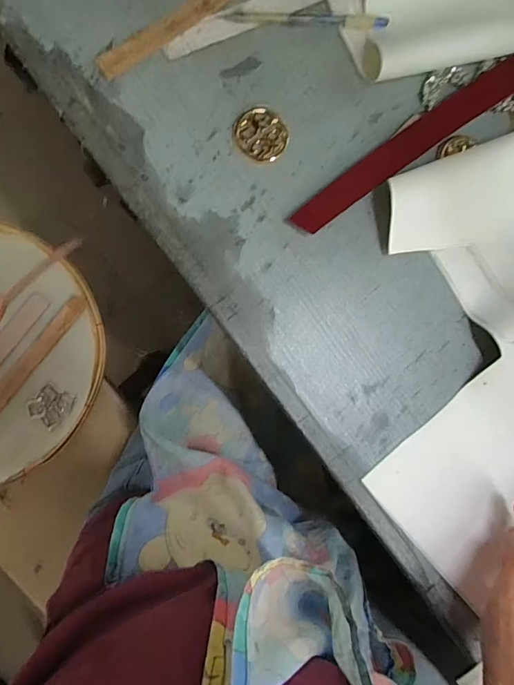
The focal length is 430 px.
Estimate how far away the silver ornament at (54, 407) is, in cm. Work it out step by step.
Opposite edges: (69, 392), (44, 426)
Real size across the view ≈ 5.5 cm
Size in pixels = sqrt((69 - 44)^2 + (426 - 392)^2) = 42 px
Distance from the camera = focal length * real size / size in pixels = 430 * 5.5 / 42 = 56.3 cm
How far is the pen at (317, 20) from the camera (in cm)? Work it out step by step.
Opposite edges: (224, 18), (389, 23)
Real size across the view ≈ 14.2 cm
Size in pixels = sqrt((389 - 224)^2 + (23 - 18)^2) = 165 px
Distance from the camera = focal length * real size / size in pixels = 430 * 14.2 / 165 = 37.0 cm
